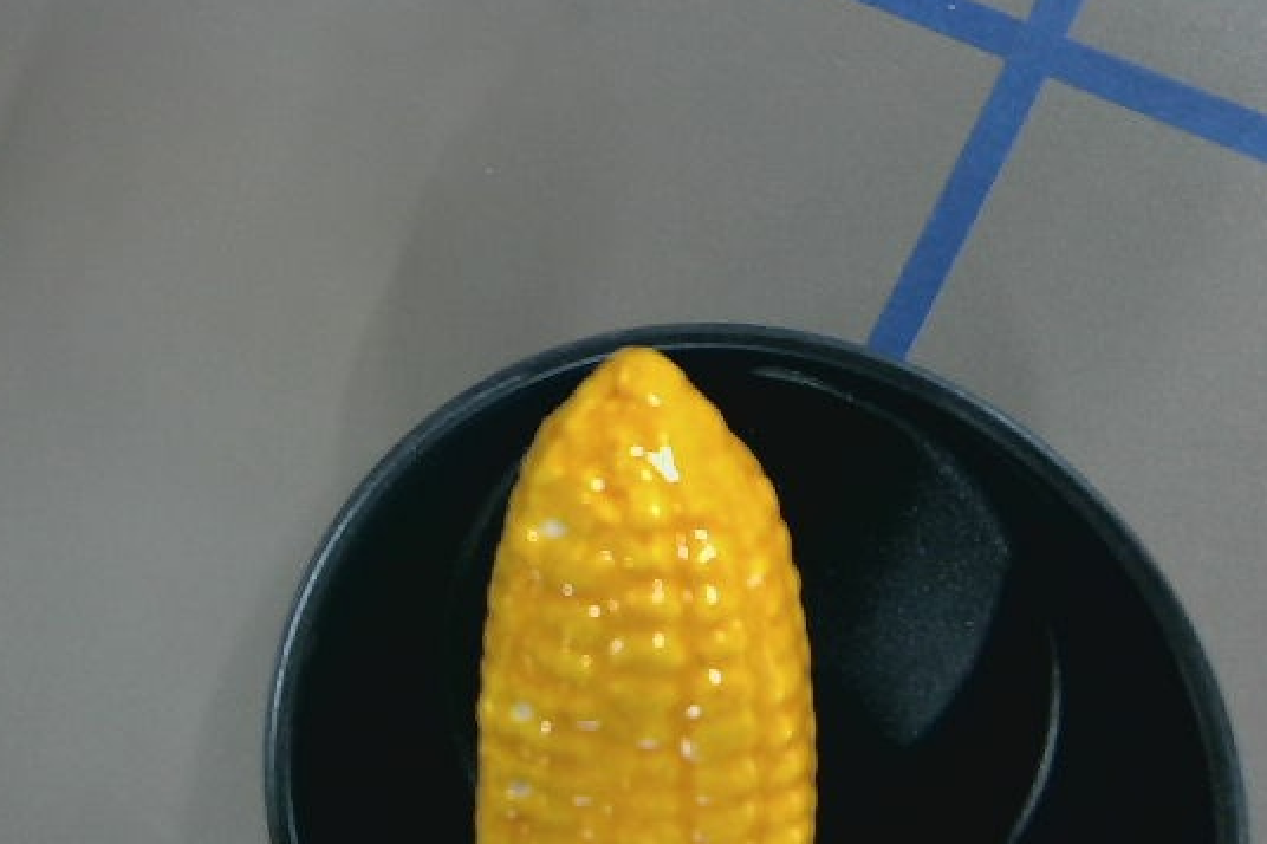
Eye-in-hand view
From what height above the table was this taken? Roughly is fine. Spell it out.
twenty-nine centimetres

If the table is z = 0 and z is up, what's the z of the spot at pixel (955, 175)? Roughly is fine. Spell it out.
zero centimetres

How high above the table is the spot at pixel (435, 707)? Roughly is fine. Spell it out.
two centimetres

